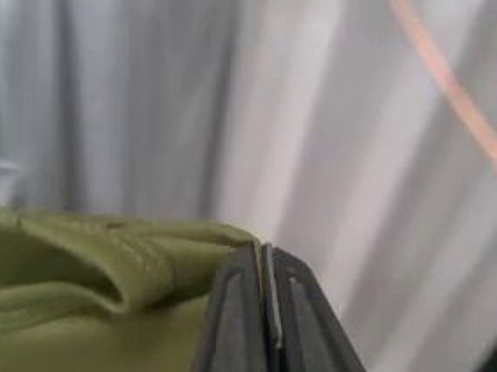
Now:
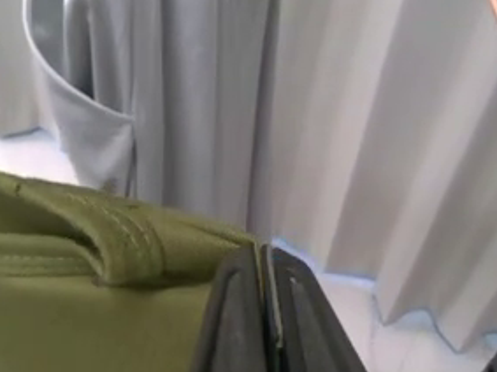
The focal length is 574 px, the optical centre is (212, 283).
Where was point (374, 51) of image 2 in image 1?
[295, 120]
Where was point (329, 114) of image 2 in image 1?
[251, 179]
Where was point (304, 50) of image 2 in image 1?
[226, 115]
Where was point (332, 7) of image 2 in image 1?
[254, 77]
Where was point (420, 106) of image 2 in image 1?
[339, 173]
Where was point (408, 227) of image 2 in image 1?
[329, 290]
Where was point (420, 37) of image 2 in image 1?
[338, 108]
